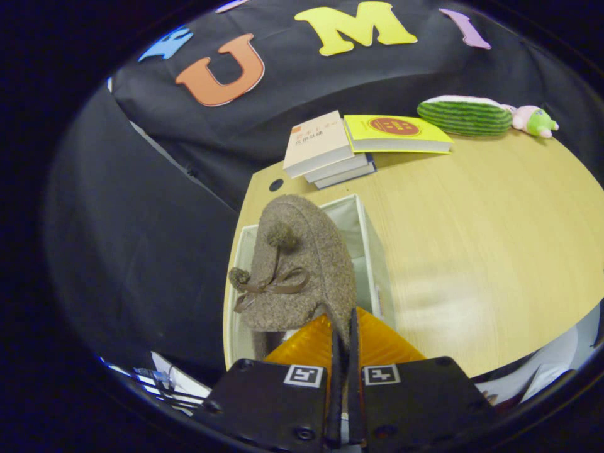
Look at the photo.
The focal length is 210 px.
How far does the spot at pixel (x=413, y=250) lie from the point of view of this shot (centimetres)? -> The spot at pixel (x=413, y=250) sits about 33.1 centimetres away.
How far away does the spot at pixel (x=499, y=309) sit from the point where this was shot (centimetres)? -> 18.1 centimetres.
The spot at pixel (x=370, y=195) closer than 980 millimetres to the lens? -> yes
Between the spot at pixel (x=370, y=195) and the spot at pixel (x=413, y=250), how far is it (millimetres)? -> Roughly 188 millimetres.
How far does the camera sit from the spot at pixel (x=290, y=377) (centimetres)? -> Around 6.1 centimetres.
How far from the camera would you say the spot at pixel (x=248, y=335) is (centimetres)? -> Looks like 23.3 centimetres.
